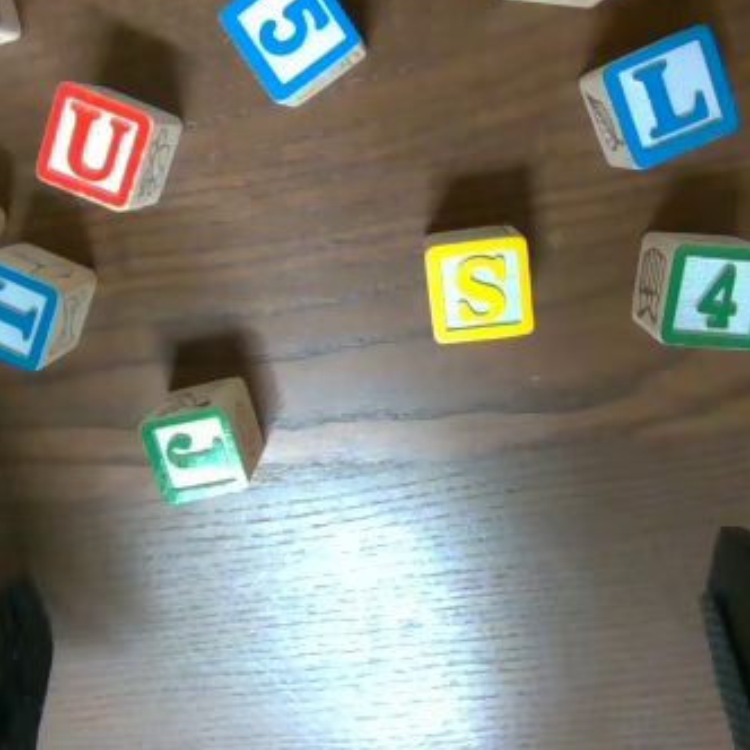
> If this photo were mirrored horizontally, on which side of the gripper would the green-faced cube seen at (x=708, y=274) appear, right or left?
left
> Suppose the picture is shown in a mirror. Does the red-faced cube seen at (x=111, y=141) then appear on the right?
yes
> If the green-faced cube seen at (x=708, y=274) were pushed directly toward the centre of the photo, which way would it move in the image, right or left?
left
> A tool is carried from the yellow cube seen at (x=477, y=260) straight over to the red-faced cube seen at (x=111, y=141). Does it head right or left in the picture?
left
